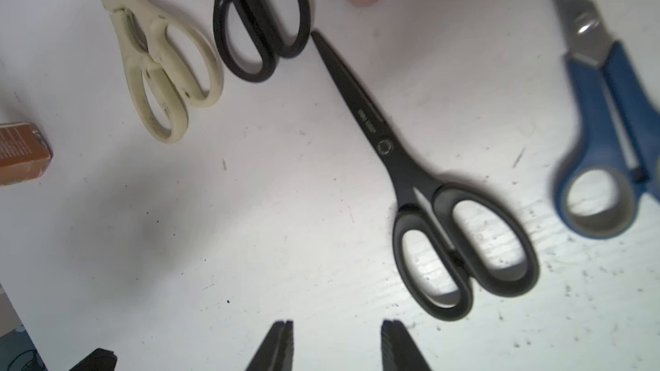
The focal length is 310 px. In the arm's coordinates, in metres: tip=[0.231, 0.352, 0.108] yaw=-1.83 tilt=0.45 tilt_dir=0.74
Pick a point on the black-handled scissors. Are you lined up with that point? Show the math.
Black-handled scissors: at (461, 261)
Spot straight below the gripper: (392, 220)
Gap right in the picture ≈ 0.039 m
Gap up in the picture ≈ -0.019 m
Picture right, in the arm's axes = (cos(yaw), sin(yaw)) = (cos(-1.83), sin(-1.83)) = (-0.256, -0.967)
Picture up, in the arm's axes = (-sin(yaw), cos(yaw)) = (0.967, -0.256)
Move = gap right × picture right + gap up × picture up = 0.039 × (-0.256, -0.967) + (-0.019) × (0.967, -0.256) = (-0.028, -0.033) m
Goal = tip + move = (0.231, 0.352) + (-0.028, -0.033) = (0.203, 0.319) m
Length of the move = √((-0.028)² + (-0.033)²) = 0.043 m
Lined up (within 0.02 m)? 0.043 ≥ 0.02, so no
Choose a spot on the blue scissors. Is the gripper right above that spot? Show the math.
Blue scissors: at (598, 64)
Spot straight below the gripper: (392, 220)
Gap right in the picture ≈ 0.085 m
Gap up in the picture ≈ 0.080 m
Picture right, in the arm's axes = (cos(yaw), sin(yaw)) = (cos(-1.83), sin(-1.83)) = (-0.256, -0.967)
Picture up, in the arm's axes = (-sin(yaw), cos(yaw)) = (0.967, -0.256)
Move = gap right × picture right + gap up × picture up = 0.085 × (-0.256, -0.967) + 0.080 × (0.967, -0.256) = (0.056, -0.103) m
Goal = tip + move = (0.231, 0.352) + (0.056, -0.103) = (0.287, 0.249) m
Length of the move = √(0.056² + (-0.103)²) = 0.117 m
Lined up (within 0.02 m)? 0.117 ≥ 0.02, so no
